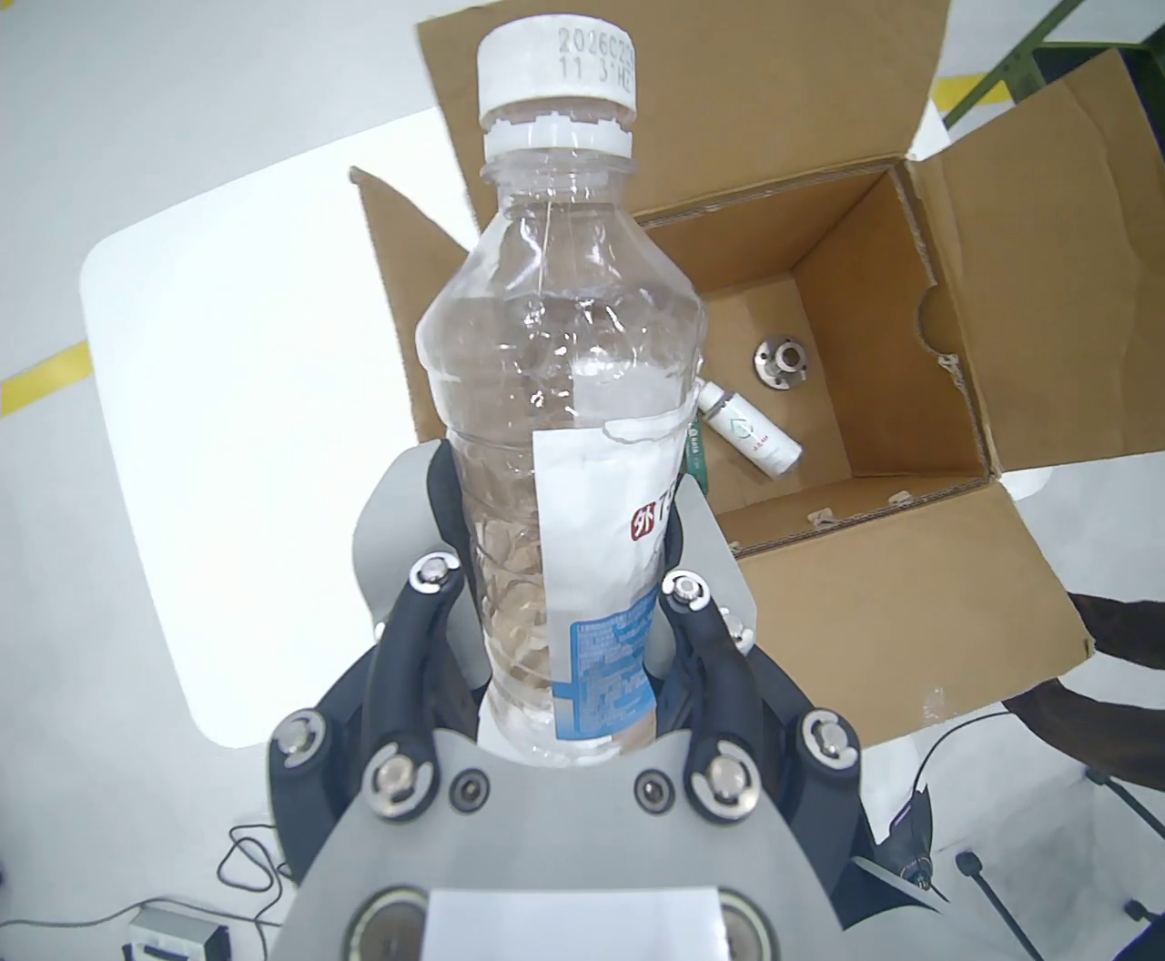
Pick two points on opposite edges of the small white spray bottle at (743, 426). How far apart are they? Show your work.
Real span ≈ 4.2 cm
Opposite edges: (730, 444), (758, 409)
Span in the image = √((758 − 730)² + (444 − 409)²) = 45 px
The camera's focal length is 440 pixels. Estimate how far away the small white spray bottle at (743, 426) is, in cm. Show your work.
Distance from the camera = focal length × real span ÷ span in the image = 440 × 4.2 ÷ 45 = 41.1 cm
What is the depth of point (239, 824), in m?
1.021
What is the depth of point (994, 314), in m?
0.246
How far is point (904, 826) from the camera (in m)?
0.695
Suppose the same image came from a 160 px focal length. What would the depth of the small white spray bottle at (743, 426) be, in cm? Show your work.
Distance from the camera = focal length × real span ÷ span in the image = 160 × 4.2 ÷ 45 = 14.9 cm
